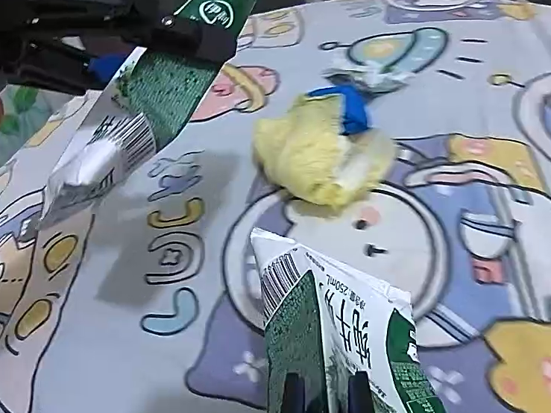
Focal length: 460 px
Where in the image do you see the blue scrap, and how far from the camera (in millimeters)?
[351, 106], 353 mm
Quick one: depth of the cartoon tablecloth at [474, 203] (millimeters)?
316 mm
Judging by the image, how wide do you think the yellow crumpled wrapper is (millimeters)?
94 mm
